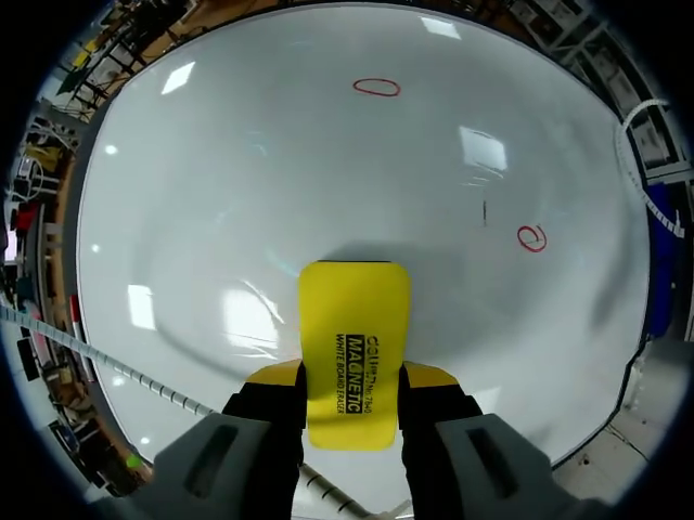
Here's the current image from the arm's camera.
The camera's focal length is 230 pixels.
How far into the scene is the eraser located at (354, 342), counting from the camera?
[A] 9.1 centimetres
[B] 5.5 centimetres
A
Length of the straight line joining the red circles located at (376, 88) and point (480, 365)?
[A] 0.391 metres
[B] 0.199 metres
B
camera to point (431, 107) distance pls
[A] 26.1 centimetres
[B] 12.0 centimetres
B
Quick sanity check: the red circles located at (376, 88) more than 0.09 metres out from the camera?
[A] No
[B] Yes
B
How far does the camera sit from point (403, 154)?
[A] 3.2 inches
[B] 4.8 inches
B
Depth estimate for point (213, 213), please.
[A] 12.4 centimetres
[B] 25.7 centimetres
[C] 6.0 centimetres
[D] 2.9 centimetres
A
